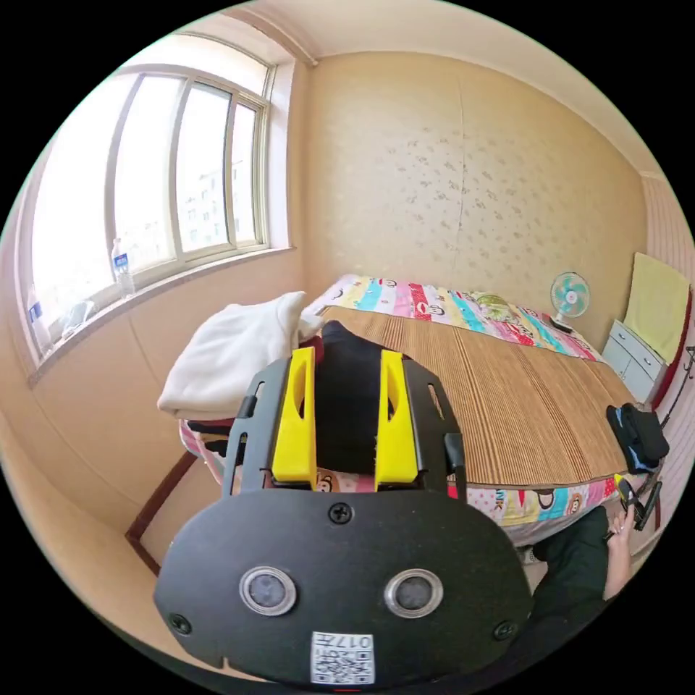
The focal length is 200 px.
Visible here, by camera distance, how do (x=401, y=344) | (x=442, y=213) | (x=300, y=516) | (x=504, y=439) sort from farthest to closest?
(x=442, y=213), (x=401, y=344), (x=504, y=439), (x=300, y=516)

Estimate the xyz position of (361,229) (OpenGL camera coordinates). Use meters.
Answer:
(0.108, 1.217, -1.766)

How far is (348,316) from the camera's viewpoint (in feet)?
4.020

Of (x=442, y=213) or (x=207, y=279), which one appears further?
(x=442, y=213)

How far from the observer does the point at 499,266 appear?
1564 mm

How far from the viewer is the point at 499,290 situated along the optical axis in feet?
5.506

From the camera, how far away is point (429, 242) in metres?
1.672

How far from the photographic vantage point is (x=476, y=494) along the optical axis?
0.409 meters

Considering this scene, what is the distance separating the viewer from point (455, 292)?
5.719 feet

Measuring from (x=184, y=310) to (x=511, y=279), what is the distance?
2.702 meters

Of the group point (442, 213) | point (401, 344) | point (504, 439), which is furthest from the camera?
point (442, 213)

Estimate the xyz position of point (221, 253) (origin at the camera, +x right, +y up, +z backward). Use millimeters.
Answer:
(-934, 736, -1199)

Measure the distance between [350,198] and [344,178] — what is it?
21.5 centimetres

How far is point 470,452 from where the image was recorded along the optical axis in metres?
0.504

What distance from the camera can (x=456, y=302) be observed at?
1545 millimetres

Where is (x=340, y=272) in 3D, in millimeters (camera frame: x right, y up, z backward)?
(-103, 863, -2046)

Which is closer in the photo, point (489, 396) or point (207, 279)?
point (489, 396)

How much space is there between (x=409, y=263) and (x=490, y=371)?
1.394 metres

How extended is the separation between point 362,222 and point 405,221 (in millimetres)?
413

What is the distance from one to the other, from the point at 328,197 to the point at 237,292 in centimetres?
128.4

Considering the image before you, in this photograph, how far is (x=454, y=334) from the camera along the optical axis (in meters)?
1.090

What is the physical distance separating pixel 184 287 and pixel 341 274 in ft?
4.911

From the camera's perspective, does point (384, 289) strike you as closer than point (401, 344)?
No
